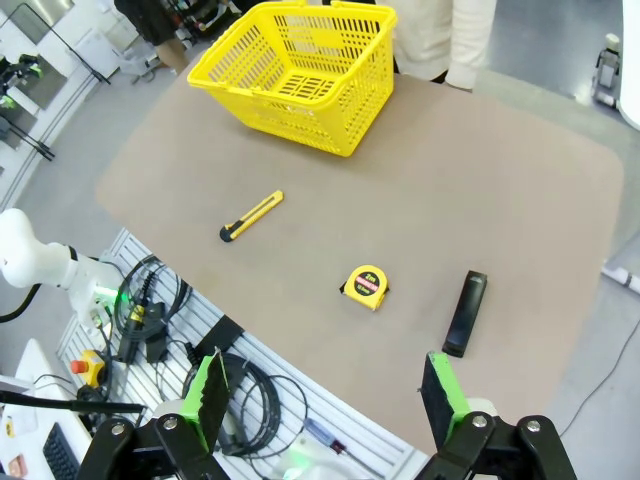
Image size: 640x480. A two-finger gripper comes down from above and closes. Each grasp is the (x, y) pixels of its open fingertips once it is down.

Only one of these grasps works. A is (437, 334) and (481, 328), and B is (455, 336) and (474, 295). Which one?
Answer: A

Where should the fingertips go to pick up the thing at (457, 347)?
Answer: [[448, 310], [481, 320]]

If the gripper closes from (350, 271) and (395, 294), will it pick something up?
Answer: Yes

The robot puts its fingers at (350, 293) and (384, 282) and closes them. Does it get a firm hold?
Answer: No

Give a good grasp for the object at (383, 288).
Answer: [[341, 295], [393, 280]]

